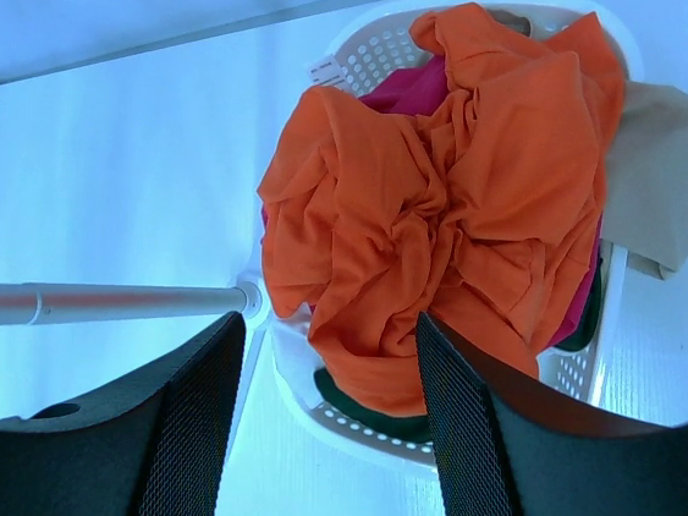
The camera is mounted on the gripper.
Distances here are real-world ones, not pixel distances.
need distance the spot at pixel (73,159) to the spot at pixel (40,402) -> approx. 31.0 centimeters
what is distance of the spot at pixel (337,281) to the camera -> approx. 30.5 centimeters
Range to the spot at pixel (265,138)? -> approx. 50.9 centimeters
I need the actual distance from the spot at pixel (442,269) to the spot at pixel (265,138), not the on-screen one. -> approx. 29.7 centimeters
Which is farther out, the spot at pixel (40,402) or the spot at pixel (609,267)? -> the spot at pixel (40,402)
